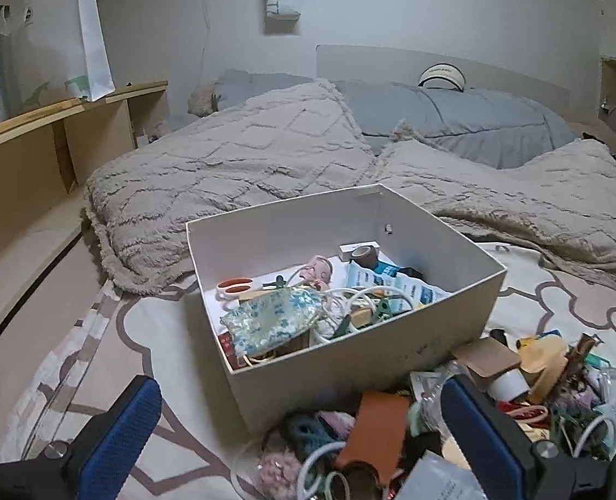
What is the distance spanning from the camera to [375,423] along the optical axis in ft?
0.818

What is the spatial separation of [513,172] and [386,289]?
638 mm

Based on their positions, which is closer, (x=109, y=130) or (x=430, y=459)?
(x=430, y=459)

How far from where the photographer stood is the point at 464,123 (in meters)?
0.858

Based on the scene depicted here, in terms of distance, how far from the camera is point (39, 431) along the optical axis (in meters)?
0.218

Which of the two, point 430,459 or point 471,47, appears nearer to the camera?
point 430,459

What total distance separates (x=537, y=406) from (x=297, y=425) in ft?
0.782

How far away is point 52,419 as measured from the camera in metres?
0.236

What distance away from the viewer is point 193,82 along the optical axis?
110.4 centimetres

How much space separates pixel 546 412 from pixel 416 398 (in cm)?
14.2

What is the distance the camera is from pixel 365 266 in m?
0.491

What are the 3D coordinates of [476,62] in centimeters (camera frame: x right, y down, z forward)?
(66.8, -76.4, 106.4)

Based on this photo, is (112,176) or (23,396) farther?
(112,176)

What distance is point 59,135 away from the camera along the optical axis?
2.616 ft

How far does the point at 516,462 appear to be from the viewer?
2.23 inches

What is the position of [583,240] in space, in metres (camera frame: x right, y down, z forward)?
(0.511, -0.034, 0.470)

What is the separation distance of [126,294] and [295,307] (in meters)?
0.261

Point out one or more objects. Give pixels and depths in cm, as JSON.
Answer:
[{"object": "white open box", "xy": [356, 362], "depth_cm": 27.0}, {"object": "grey duvet", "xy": [455, 118], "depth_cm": 85.9}, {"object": "brown leather case", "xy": [376, 433], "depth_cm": 24.0}, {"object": "floral pouch", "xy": [274, 321], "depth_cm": 33.3}]
